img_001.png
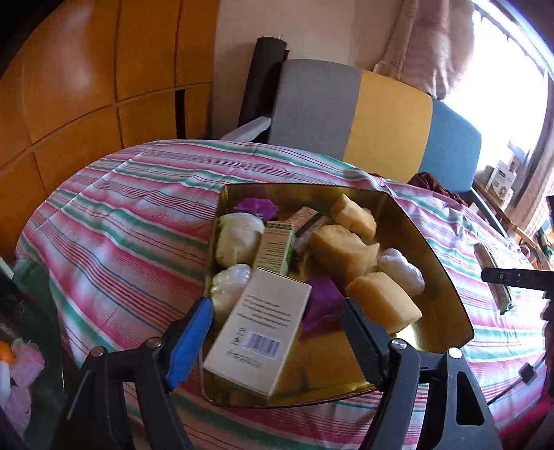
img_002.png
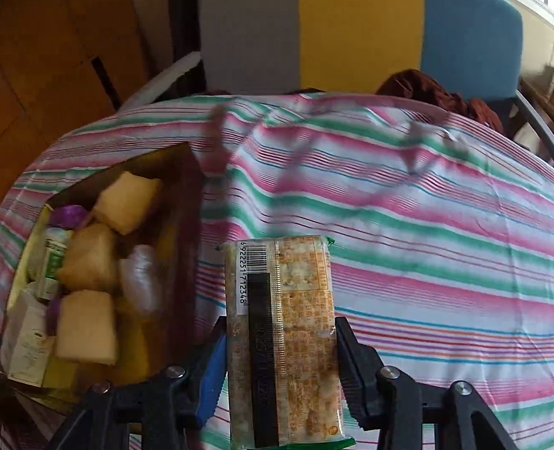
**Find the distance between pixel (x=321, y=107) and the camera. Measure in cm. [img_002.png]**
41.6

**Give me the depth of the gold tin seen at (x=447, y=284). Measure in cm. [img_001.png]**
19.8

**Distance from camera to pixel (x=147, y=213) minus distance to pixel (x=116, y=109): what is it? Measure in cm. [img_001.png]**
-21.3

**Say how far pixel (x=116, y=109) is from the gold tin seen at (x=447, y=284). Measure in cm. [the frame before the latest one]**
105.1

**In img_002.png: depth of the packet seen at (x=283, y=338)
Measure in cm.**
9.8

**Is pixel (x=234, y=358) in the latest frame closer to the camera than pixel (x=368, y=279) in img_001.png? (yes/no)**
yes

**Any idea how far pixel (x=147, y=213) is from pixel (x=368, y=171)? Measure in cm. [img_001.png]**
93.9

